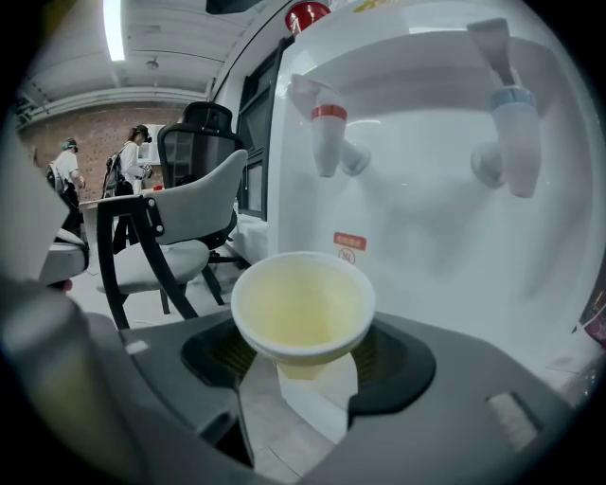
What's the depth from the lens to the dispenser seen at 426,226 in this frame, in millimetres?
90 millimetres
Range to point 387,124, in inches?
3.6 inches
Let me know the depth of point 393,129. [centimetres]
9.0 centimetres
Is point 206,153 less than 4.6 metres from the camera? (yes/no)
yes
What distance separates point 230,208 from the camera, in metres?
0.408 metres
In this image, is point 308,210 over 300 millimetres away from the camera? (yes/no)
no
